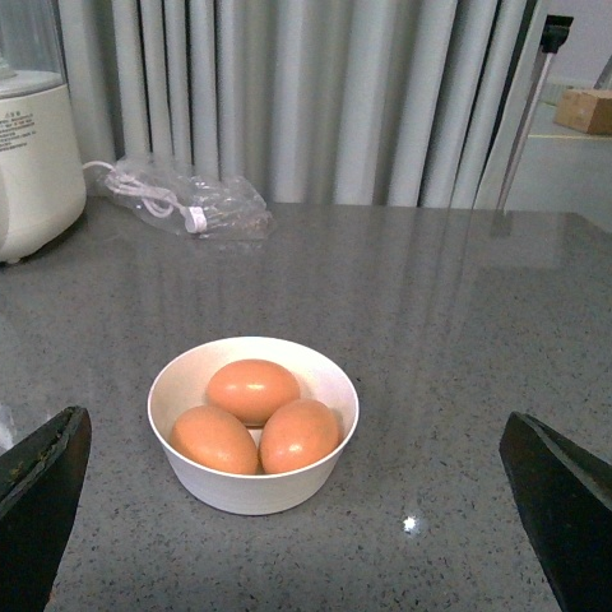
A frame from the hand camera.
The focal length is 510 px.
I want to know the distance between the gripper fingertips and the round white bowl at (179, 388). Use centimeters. 22.3cm
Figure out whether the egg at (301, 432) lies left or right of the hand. Right
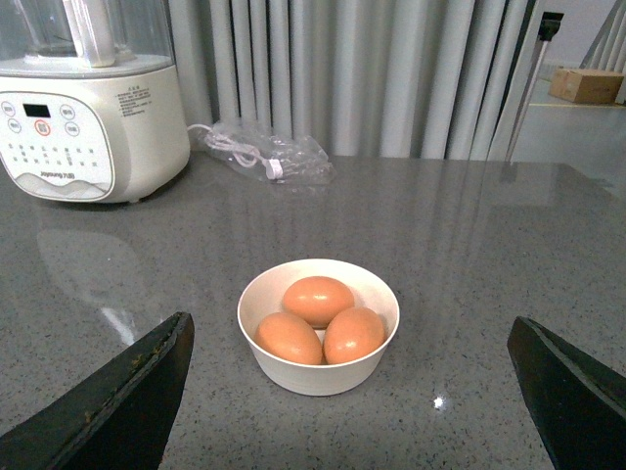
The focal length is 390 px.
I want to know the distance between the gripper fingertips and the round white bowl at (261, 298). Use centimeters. 22.2cm
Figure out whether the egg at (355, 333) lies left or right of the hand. Right
